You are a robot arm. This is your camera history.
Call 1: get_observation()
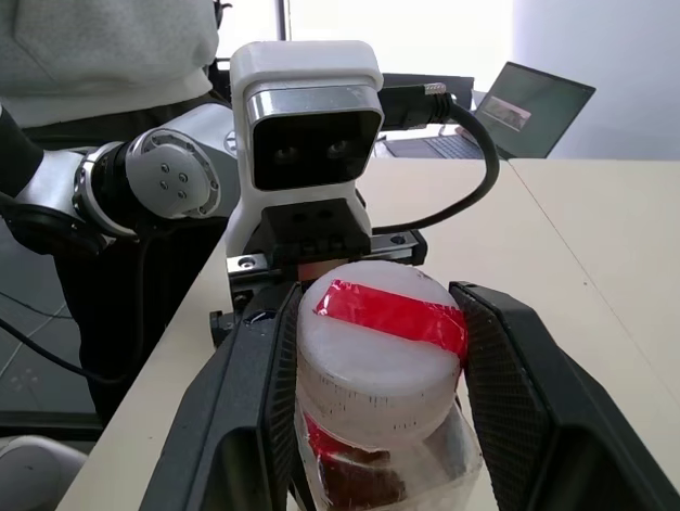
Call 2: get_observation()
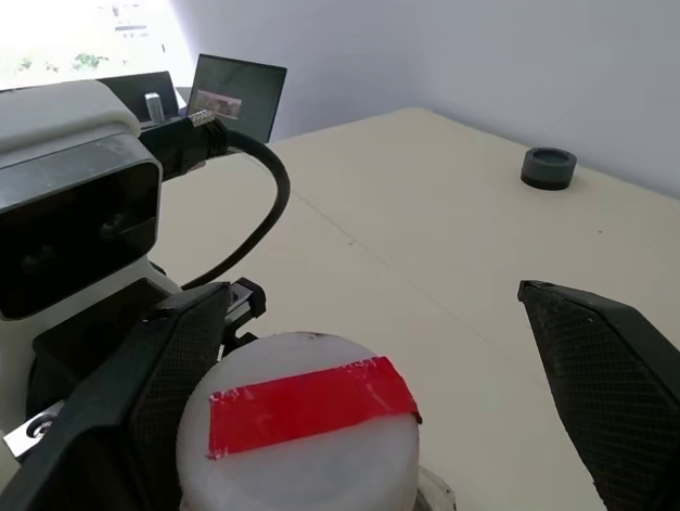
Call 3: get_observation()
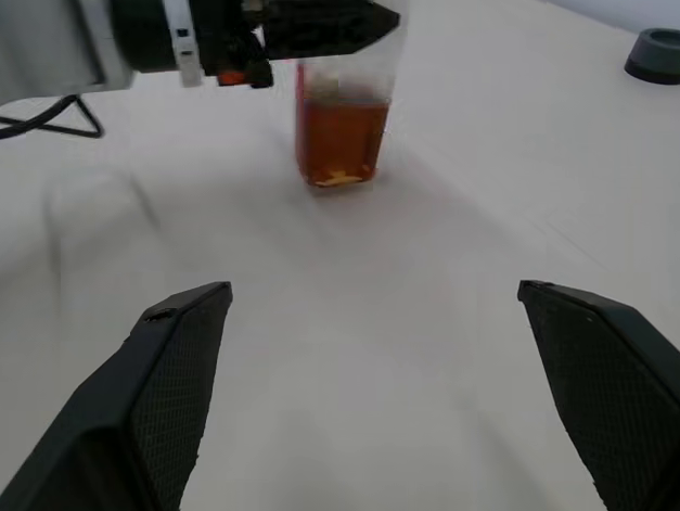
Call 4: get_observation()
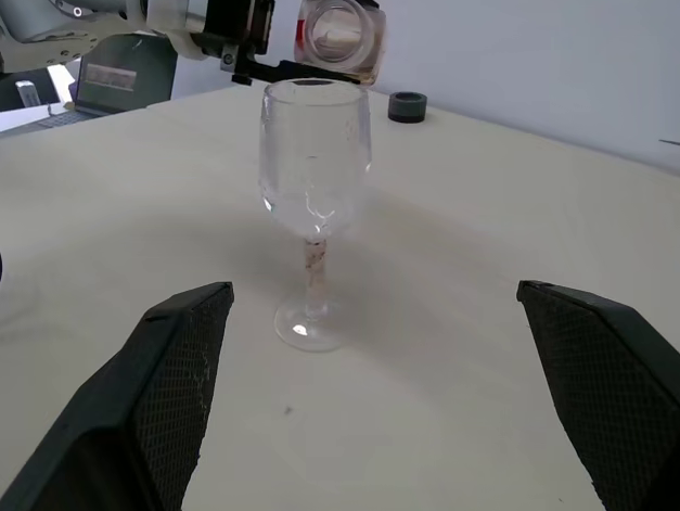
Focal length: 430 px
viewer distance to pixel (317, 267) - 29.5 centimeters
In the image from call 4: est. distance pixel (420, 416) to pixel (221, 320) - 20.4 centimeters
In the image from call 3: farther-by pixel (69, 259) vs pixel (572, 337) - 19.0 centimeters
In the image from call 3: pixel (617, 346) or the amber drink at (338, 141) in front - Pixel (617, 346)
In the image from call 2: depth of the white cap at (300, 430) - 6.8 centimeters
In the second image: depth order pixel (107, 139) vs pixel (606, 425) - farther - Pixel (107, 139)
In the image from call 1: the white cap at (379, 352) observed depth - 8.7 centimeters
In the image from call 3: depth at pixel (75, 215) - 30.1 centimeters
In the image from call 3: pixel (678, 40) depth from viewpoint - 47.6 centimeters
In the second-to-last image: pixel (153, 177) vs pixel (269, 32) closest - Pixel (269, 32)
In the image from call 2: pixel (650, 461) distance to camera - 6.2 centimeters
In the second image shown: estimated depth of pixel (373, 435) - 7.0 centimeters
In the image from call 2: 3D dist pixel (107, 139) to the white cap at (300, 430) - 8.3 centimeters
